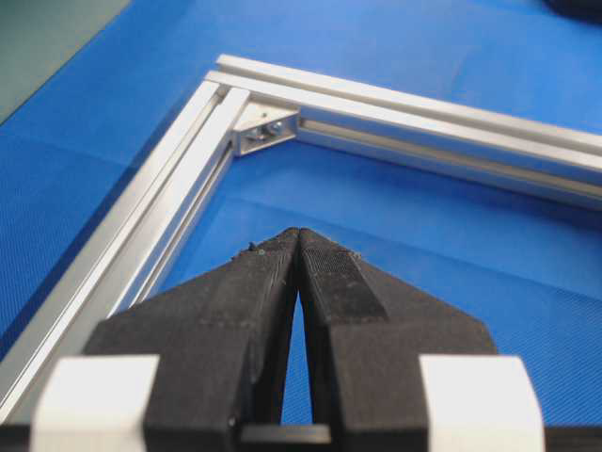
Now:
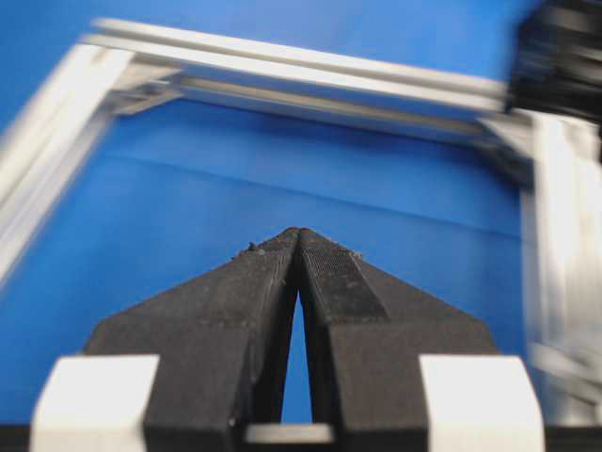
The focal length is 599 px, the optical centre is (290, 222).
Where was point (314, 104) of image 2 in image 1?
[433, 154]
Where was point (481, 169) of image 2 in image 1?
out of view
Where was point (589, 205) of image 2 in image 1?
out of view
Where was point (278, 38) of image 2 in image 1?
[390, 82]
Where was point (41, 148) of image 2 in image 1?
[165, 185]
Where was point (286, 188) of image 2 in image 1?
[404, 242]
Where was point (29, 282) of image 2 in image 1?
hidden
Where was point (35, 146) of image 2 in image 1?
[159, 183]
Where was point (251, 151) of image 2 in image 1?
[367, 199]
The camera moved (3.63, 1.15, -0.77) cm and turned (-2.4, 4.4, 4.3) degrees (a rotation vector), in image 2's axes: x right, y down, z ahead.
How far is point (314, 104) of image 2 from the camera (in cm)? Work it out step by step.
Same point in image 1: (433, 154)
Lens distortion: small
Corrected for the turn = (433, 154) rotated by (2.4, -4.4, -4.3) degrees = (380, 121)
Shift in x = 380 - 314 = 66 px
Pixels from centre = 380 - 290 = 90 px
Depth = (focal length * move right - pixels from centre * move ahead) / shift = (599 * 3.63 - 90 * (-0.77)) / 66 = (2174.37 - (-69.3)) / 66 = 2243.67 / 66 = 34.0 cm
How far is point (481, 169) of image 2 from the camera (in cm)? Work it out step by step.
Same point in image 1: out of view, so can't triangulate
Depth ≈ 33.3 cm
